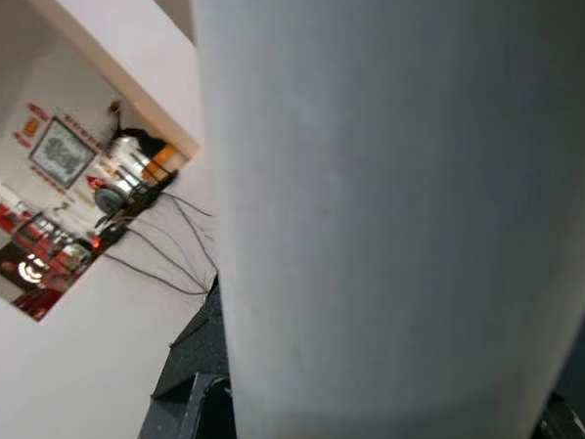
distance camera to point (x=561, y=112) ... 42 millimetres
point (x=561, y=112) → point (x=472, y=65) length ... 12 millimetres
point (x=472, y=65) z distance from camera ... 40 millimetres
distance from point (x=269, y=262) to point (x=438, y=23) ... 35 millimetres
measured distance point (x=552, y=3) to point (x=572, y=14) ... 3 millimetres
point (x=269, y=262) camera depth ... 54 millimetres
